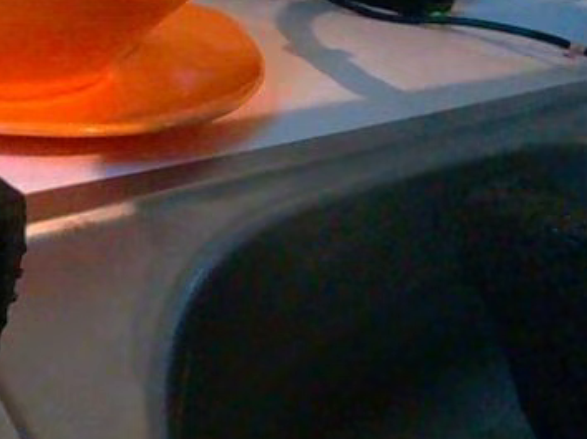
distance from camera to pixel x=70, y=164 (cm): 23.3
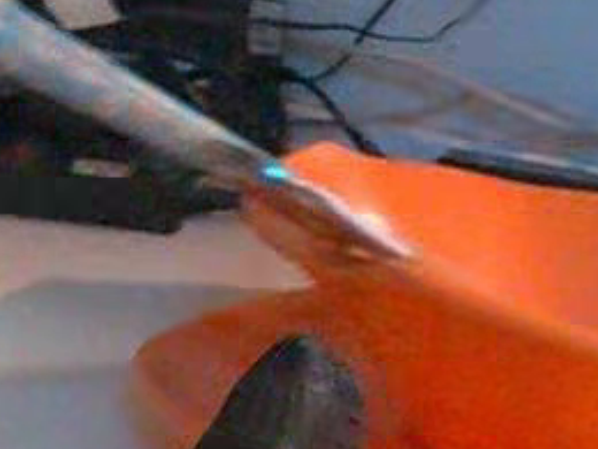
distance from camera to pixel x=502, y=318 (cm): 14.0
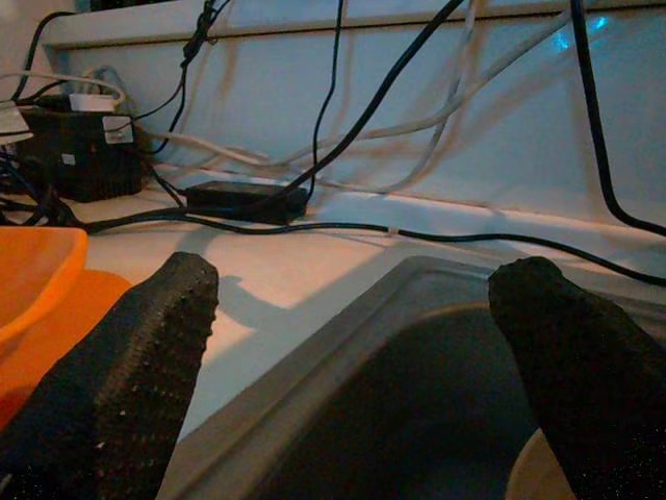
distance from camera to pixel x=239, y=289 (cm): 30.0
